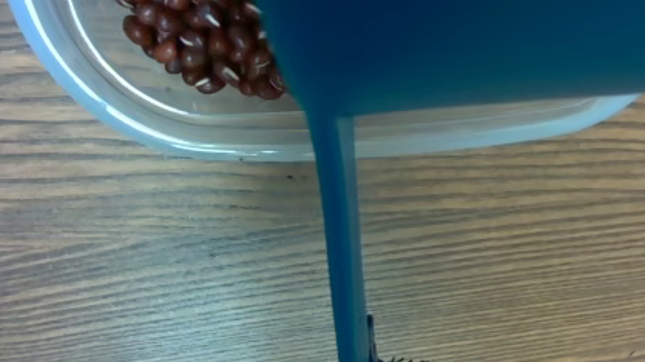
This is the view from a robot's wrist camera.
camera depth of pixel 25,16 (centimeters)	10.9
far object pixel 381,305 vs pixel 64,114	pixel 381,305
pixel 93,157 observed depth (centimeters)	19.6
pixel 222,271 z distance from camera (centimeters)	21.6
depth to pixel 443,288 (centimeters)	22.8
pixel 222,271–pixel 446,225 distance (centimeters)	9.9
